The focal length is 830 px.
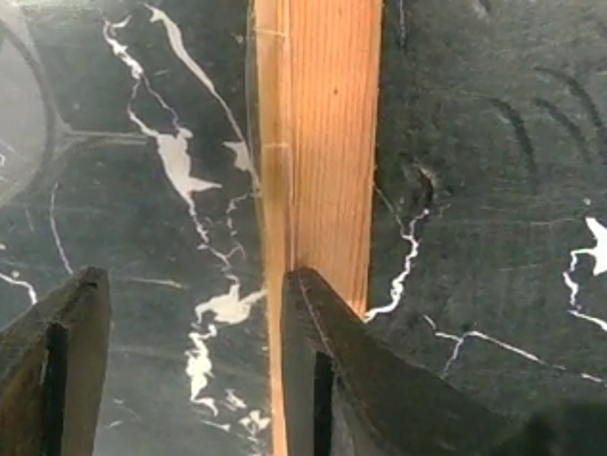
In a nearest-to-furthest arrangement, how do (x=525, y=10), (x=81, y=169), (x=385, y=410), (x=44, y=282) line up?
1. (x=385, y=410)
2. (x=525, y=10)
3. (x=81, y=169)
4. (x=44, y=282)

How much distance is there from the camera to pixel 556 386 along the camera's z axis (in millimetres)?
195

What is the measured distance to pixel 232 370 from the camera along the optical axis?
7.83 inches

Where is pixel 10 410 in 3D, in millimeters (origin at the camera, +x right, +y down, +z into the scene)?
(-30, 18, 82)

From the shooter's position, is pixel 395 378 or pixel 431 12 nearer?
pixel 395 378

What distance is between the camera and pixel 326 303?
4.81 inches

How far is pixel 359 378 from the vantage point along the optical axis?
0.305 feet

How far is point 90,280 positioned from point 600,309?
0.350ft

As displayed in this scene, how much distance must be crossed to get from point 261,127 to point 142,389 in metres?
0.084

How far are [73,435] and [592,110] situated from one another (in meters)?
0.103

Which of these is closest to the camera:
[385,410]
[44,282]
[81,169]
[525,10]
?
[385,410]

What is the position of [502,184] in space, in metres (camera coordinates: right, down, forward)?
(0.037, -0.008, 0.161)

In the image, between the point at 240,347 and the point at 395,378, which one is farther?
the point at 240,347

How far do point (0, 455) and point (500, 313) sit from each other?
12.6 centimetres

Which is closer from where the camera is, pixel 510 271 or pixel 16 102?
pixel 16 102

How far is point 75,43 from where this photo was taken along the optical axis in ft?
0.477

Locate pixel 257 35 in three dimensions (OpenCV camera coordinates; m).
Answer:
(-0.008, -0.033, 0.143)

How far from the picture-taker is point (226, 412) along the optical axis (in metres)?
0.210

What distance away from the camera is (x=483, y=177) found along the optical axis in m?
0.160

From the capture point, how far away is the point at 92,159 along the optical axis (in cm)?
16.2

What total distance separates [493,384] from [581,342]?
0.074 ft

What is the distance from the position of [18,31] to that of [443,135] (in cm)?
8.0

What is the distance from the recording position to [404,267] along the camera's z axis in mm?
175
